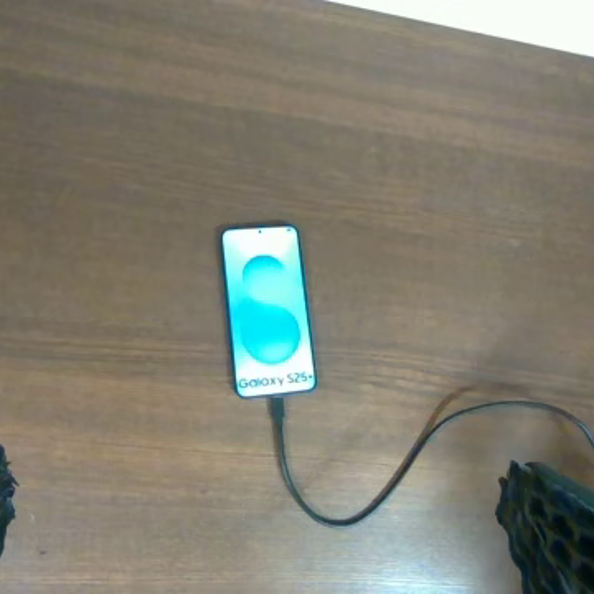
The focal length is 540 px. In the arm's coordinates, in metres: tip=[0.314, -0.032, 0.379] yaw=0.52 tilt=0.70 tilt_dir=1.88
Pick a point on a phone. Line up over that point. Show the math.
Phone: at (271, 337)
Spot straight below the gripper: (184, 431)
Error right in the image ≈ 0.074 m
Error up in the image ≈ 0.085 m
Image right, in the arm's axes = (cos(yaw), sin(yaw)) = (cos(0.52), sin(0.52)) = (0.868, 0.497)
Image up, in the arm's axes = (-sin(yaw), cos(yaw)) = (-0.497, 0.868)
Move = error right × image right + error up × image up = 0.074 × (0.868, 0.497) + 0.085 × (-0.497, 0.868) = (0.022, 0.111) m
Goal = tip + move = (0.314, -0.032) + (0.022, 0.111) = (0.336, 0.079) m
Distance to move = √(0.022² + 0.111²) = 0.113 m
Lined up already (within 0.02 m)? 0.113 ≥ 0.02, so no
